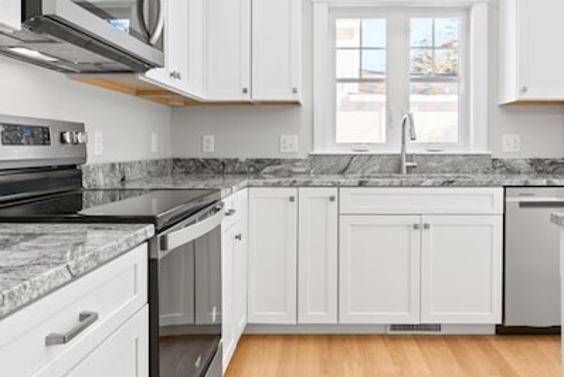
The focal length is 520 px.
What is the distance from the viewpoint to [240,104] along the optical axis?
11.0 ft

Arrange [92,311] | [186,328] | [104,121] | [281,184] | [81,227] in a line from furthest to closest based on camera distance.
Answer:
[281,184] > [104,121] > [186,328] > [81,227] > [92,311]

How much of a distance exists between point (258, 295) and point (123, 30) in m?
1.74

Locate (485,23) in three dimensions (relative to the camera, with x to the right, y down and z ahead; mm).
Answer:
(1335, -1082, 3273)

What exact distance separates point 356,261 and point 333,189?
16.5 inches

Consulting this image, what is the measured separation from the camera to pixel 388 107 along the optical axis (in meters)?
3.46

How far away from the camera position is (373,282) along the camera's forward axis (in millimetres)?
2904

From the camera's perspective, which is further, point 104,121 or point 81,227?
point 104,121

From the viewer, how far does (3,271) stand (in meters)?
0.82

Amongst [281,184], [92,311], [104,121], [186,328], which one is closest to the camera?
[92,311]

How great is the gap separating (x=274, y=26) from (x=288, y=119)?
646 mm

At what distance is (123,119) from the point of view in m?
2.66

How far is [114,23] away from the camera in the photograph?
61.8 inches

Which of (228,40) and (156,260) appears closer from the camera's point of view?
(156,260)

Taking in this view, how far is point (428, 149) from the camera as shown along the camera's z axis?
11.2 feet

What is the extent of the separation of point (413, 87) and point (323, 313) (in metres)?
1.60

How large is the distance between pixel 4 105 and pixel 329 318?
194 centimetres

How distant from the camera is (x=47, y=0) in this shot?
120cm

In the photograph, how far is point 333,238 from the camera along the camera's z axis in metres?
2.89

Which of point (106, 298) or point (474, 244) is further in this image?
point (474, 244)

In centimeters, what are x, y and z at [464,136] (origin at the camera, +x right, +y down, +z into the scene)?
(123, -35, 344)

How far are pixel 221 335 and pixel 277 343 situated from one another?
0.79 meters

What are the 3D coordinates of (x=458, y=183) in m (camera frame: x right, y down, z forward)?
(0.97, -0.03, 2.80)
